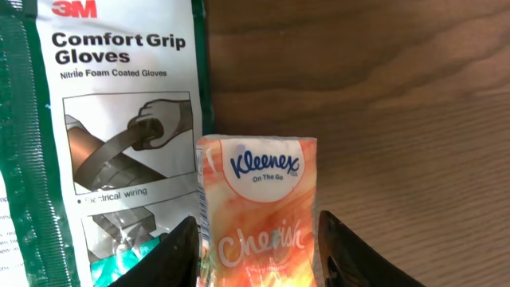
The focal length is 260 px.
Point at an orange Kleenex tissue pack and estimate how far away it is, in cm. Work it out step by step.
Pixel: (257, 171)
Edge pixels: (202, 211), (311, 211)
Size in the image = 311 - 202 = 109 px
Actual size ~ 4.7 cm
Depth = focal length * actual size / size in the image = 260 * 4.7 / 109 = 11.2 cm
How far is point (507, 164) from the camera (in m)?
0.17
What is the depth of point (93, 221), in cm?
10.3
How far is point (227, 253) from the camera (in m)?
0.10
